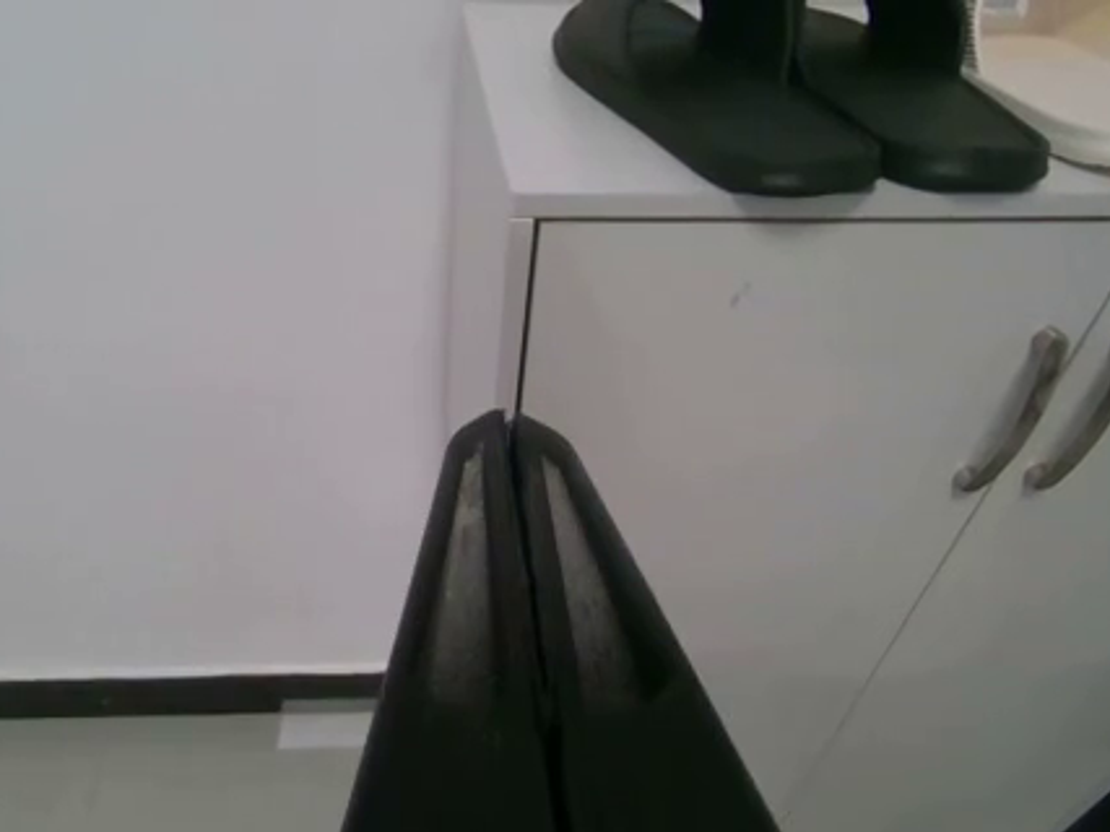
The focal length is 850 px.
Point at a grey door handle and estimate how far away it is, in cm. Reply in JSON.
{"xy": [1046, 362], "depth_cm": 31.6}
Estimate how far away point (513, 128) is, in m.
0.298
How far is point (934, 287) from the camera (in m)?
0.298
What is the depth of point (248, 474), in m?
0.650
